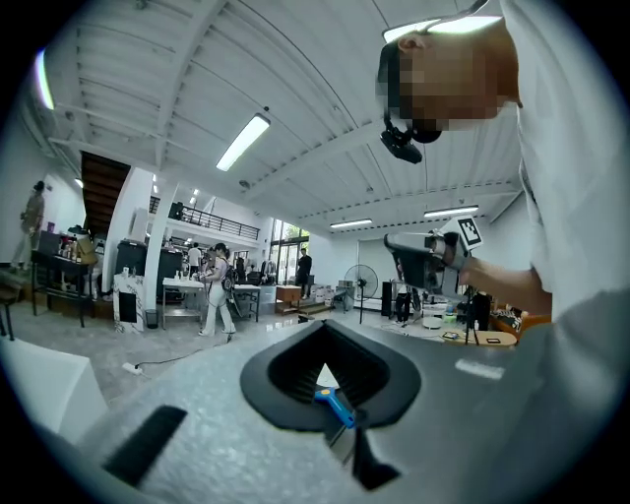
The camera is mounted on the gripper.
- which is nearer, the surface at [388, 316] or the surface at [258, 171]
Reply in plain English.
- The surface at [258, 171] is closer to the camera.
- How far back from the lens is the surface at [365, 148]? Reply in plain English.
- Somewhere near 1.80 m.
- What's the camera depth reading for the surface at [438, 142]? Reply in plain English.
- It's 1.39 m away.
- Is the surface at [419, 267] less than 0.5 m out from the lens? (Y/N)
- Y
